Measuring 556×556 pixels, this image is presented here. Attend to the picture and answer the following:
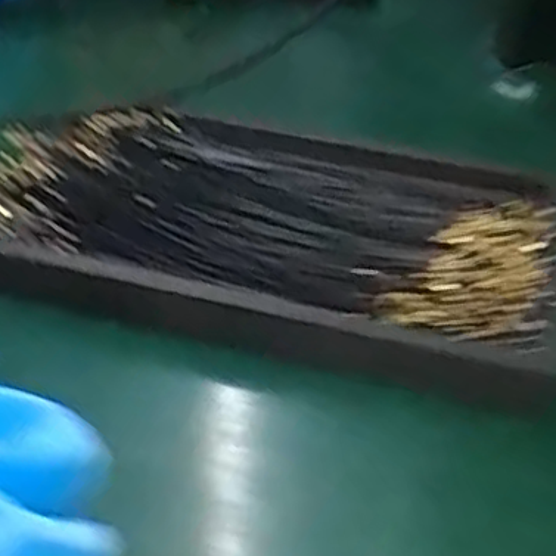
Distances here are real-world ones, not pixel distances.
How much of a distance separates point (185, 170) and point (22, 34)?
0.916ft

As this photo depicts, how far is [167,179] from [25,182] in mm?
66

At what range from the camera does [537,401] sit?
32.4 cm

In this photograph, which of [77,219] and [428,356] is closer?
[428,356]

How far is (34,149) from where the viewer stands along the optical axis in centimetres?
42.2

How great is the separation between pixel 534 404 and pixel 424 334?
4.6 cm

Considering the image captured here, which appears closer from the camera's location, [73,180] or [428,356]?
[428,356]

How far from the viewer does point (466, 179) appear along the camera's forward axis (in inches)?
17.70

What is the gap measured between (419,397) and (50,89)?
403 millimetres

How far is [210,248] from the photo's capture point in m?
0.39

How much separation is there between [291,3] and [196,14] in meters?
0.07

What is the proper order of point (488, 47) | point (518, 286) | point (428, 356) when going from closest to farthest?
point (428, 356) → point (518, 286) → point (488, 47)

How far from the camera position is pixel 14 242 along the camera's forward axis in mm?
369

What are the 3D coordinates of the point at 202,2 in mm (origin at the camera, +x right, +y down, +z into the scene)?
(-57, -208, 682)

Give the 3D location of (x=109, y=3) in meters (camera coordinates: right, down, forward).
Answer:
(-0.126, -0.206, 0.672)

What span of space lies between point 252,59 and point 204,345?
0.35 m

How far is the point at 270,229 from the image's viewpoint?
0.39m

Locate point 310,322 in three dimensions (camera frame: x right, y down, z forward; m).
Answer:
(0.012, 0.017, 0.345)

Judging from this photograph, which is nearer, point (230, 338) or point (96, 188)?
point (230, 338)

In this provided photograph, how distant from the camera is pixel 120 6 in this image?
2.211 feet

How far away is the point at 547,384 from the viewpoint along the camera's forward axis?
12.72 inches

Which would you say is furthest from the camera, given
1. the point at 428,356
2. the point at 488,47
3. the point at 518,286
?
the point at 488,47

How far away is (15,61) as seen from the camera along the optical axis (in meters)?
0.64
